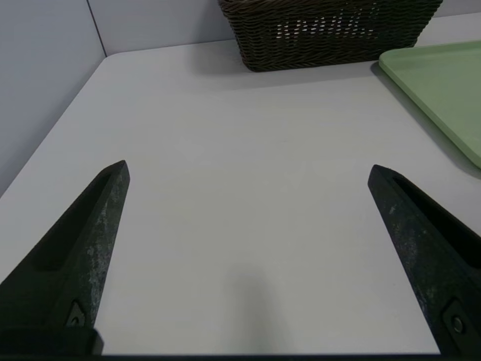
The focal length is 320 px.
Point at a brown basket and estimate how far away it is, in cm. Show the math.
Position in the image: (328, 45)
Opposite edges: (235, 36), (418, 36)
Size in pixels = 418 - 235 = 183 px
Actual size: about 24.3 cm
Distance = focal length * actual size / size in pixels = 320 * 24.3 / 183 = 42.5 cm
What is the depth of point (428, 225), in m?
0.088
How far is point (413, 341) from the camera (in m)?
0.171
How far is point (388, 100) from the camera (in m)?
0.364
